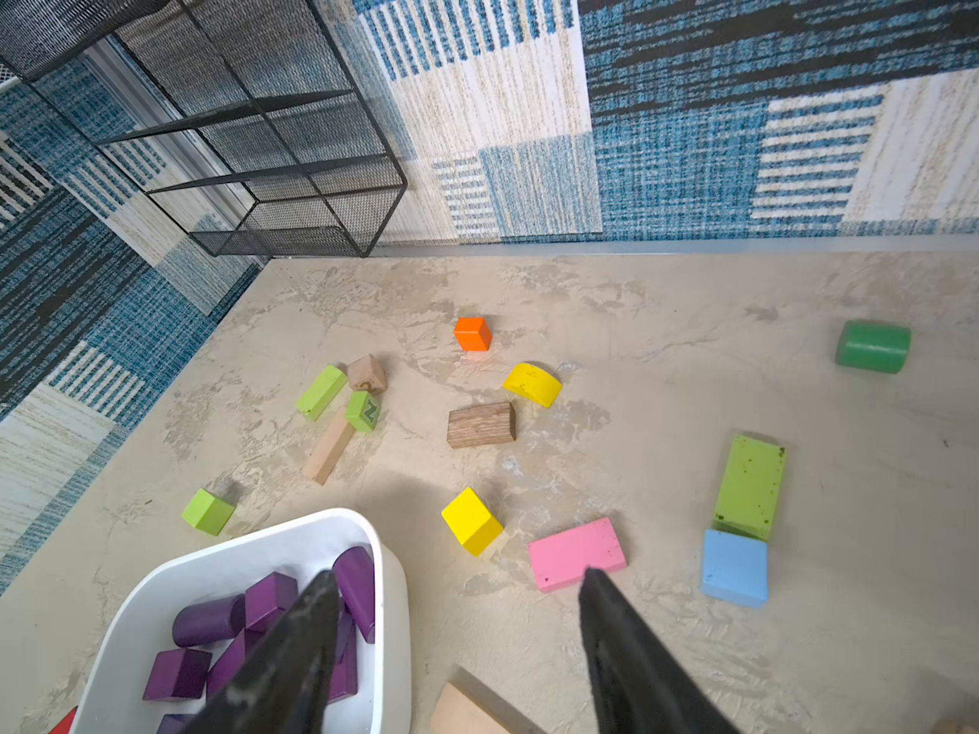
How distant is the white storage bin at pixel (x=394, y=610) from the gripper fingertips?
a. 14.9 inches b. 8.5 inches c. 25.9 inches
b
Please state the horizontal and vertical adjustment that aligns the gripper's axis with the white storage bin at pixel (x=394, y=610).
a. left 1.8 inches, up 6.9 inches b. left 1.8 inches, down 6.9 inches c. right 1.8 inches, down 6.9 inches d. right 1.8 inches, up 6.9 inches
b
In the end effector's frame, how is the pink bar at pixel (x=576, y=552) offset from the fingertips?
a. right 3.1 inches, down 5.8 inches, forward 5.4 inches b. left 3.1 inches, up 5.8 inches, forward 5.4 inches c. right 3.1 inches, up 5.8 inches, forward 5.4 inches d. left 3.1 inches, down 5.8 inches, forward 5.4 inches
a
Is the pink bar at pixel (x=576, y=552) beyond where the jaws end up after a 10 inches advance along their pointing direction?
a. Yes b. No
b
